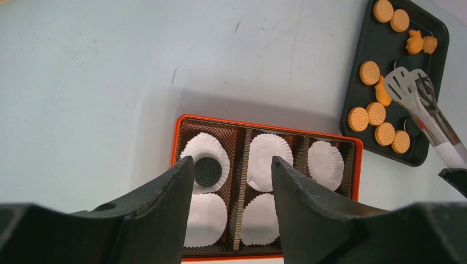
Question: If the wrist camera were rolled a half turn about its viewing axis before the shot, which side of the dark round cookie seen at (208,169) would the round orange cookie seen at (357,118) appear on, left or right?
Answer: Left

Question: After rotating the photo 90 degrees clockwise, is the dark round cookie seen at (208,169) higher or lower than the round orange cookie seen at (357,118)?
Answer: Higher

